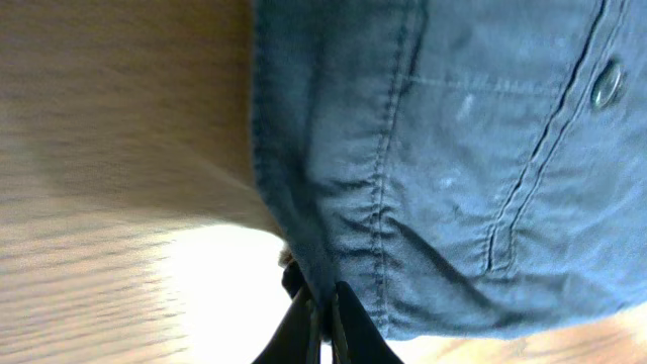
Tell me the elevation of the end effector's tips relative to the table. 0.019 m
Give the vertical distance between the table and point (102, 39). 0.000 m
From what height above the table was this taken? 0.086 m
